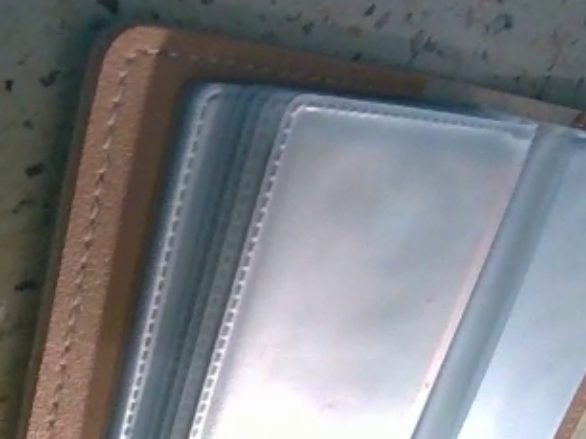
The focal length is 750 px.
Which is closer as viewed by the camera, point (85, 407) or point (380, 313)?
point (85, 407)

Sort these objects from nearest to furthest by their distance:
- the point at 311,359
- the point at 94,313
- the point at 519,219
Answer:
the point at 94,313 → the point at 311,359 → the point at 519,219

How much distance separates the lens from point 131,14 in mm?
88

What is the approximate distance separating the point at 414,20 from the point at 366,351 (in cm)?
5.3

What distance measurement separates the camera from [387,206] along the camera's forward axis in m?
0.11

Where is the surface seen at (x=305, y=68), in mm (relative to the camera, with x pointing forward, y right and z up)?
(104, 2, 21)

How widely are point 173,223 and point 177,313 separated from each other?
13mm

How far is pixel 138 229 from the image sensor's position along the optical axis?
0.09 metres

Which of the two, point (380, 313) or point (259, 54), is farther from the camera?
point (380, 313)

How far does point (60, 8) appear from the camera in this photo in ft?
0.27

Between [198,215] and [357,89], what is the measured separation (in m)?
0.04

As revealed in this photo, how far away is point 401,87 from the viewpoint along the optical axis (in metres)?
0.12

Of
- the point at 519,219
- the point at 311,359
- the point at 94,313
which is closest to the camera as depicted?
the point at 94,313

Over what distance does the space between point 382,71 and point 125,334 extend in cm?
5.5

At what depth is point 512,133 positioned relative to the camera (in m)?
0.12

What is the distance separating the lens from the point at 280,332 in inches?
4.19

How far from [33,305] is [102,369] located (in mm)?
12

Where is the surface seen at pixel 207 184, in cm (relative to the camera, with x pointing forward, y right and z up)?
(9.0, -1.0, 0.4)

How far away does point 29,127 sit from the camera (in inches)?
3.34

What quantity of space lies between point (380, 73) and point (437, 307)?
0.134 feet

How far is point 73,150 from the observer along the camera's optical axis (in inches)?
3.31

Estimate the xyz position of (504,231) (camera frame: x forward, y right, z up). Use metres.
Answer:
(0.138, 0.037, -0.002)

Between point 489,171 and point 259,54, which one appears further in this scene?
point 489,171
